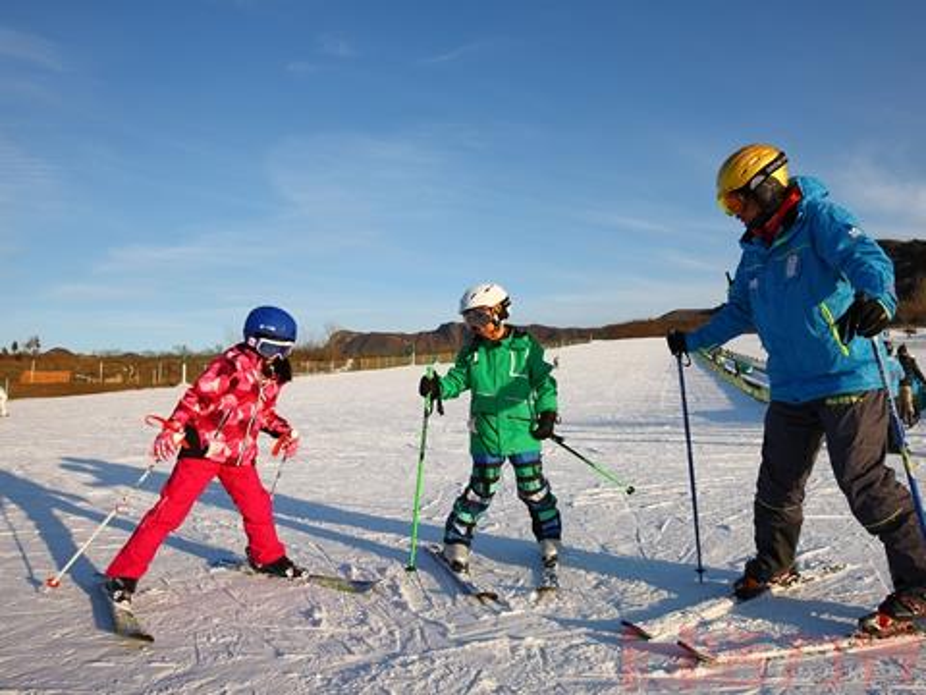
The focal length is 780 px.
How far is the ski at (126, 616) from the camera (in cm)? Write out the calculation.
Opposite edges: (110, 581), (137, 641)
Actual span ≈ 31.8 cm
Span in the image = sqrt((137 - 110)^2 + (641 - 581)^2) = 66 px
Depth = focal length * actual span / span in the image = 780 * 31.8 / 66 = 375.8 cm
